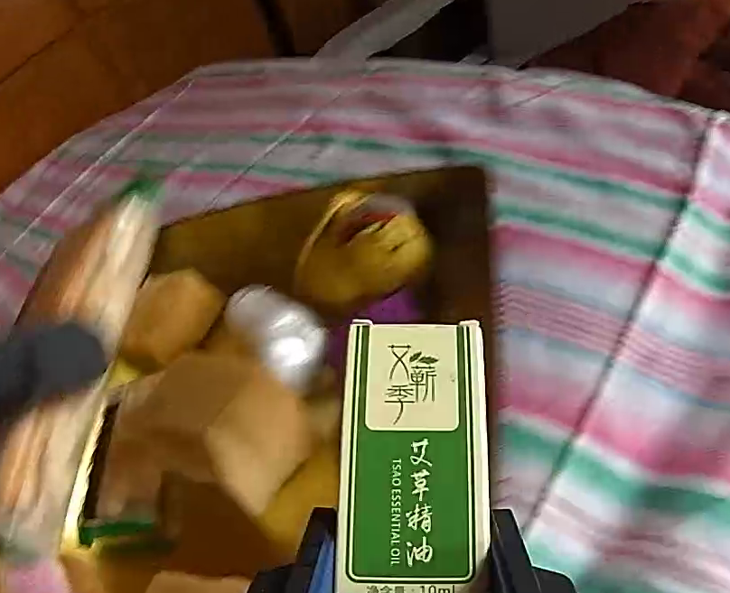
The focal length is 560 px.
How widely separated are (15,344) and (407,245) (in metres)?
0.19

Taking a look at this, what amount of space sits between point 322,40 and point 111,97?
0.58 meters

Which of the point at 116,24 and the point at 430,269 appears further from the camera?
the point at 116,24

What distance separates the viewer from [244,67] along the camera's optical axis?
0.71 m

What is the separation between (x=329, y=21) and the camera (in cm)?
128.4

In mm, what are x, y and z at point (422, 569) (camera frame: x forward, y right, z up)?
(96, 10, -51)

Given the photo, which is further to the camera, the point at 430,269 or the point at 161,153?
the point at 161,153

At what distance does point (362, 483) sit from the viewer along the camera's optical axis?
0.11m

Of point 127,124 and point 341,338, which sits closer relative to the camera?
point 341,338

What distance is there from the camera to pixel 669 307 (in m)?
0.25

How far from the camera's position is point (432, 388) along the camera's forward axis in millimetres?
114

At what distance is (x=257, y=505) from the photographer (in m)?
0.23

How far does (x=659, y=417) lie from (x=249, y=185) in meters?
0.36

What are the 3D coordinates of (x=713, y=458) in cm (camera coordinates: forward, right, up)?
(18.7, 14.1, -6.2)

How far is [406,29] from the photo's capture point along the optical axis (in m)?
0.77

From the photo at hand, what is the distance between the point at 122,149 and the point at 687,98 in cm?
65.3

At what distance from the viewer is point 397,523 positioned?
10.1 centimetres

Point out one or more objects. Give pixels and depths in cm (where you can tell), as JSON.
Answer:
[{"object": "striped tablecloth", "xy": [726, 379], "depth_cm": 21.2}, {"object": "green essential-oil carton", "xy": [416, 469], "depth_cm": 10.6}, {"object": "gold box", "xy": [479, 253]}]
